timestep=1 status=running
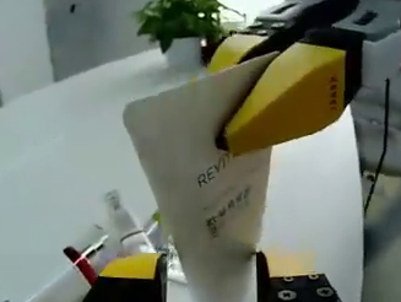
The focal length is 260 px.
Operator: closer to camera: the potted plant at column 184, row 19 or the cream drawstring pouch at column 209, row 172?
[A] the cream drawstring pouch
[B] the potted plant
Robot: [A] the cream drawstring pouch
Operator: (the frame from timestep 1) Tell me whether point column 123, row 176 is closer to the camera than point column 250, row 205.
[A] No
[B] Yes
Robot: [A] No
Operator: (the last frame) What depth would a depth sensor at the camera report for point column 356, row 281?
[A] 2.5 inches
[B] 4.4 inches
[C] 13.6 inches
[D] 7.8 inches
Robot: [D] 7.8 inches
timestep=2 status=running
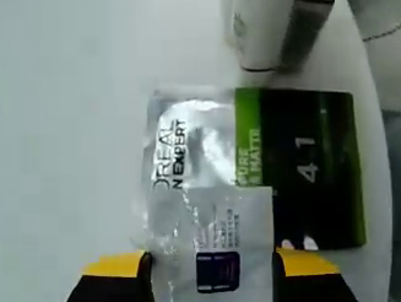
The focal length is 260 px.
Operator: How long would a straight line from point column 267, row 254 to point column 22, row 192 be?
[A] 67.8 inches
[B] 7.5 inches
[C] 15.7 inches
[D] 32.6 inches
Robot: [B] 7.5 inches
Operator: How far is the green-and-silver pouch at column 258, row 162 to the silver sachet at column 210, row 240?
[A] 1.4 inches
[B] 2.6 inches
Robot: [B] 2.6 inches
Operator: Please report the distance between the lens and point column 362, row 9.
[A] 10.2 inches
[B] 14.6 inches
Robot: [A] 10.2 inches
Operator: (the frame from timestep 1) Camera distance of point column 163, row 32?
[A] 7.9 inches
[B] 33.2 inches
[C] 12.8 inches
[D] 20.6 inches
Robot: [B] 33.2 inches
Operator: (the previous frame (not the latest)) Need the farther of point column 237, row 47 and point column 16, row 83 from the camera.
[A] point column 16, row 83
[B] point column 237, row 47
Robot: [A] point column 16, row 83
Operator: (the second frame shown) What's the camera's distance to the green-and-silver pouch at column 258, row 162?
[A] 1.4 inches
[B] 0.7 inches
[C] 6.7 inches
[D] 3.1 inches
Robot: [C] 6.7 inches
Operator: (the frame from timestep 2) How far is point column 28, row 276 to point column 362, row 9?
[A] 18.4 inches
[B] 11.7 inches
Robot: [A] 18.4 inches
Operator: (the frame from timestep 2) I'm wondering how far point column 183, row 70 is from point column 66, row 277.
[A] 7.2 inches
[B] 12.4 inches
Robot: [A] 7.2 inches
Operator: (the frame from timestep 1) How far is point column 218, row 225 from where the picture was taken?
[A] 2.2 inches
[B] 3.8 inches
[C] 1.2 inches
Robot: [B] 3.8 inches
